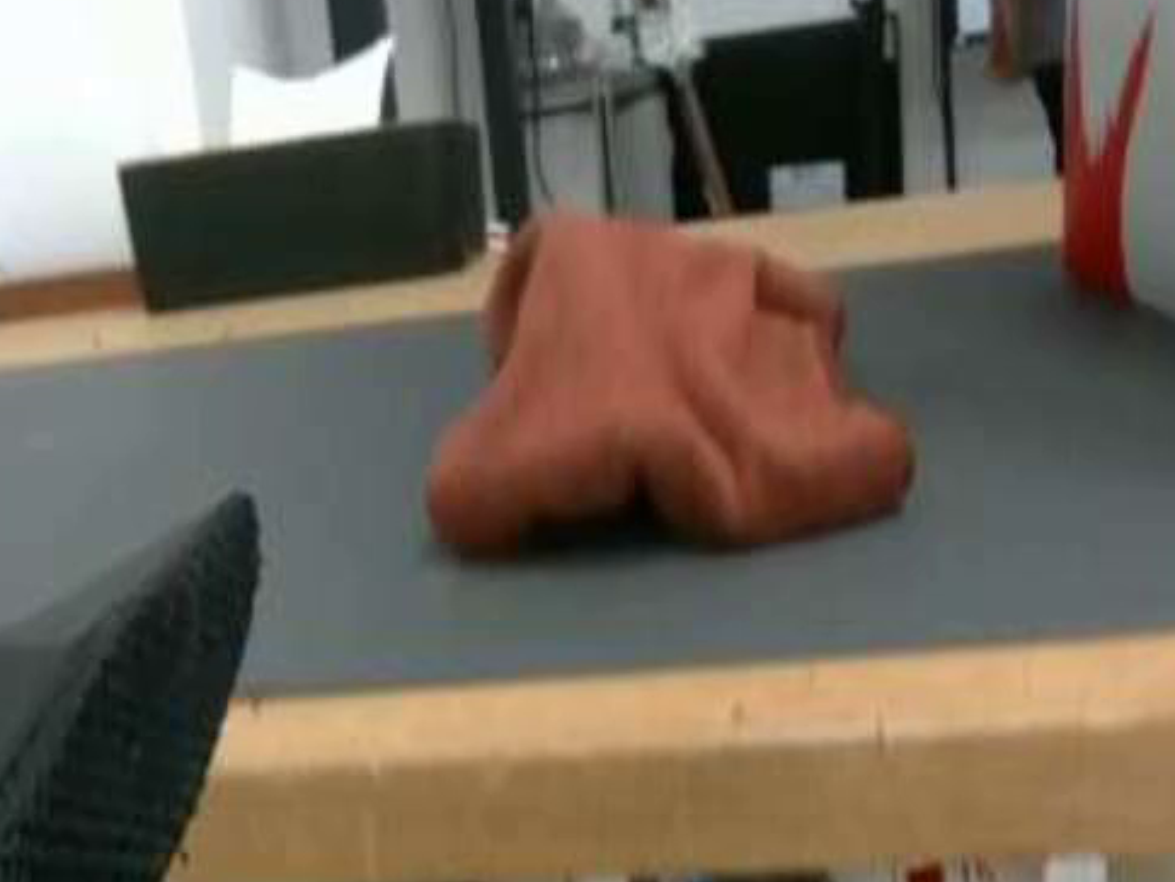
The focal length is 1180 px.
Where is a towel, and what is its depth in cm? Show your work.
Position in the image: (660, 391)
Edge pixels: (656, 223), (672, 528)
Size in pixels = √((672 − 656)² + (528 − 223)²) = 305 px
True size ≈ 8.6 cm
Distance from the camera = focal length × true size ÷ size in pixels = 1180 × 8.6 ÷ 305 = 33.3 cm
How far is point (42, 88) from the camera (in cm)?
94.3
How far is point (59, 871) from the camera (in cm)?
8.4
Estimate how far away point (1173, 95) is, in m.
0.39
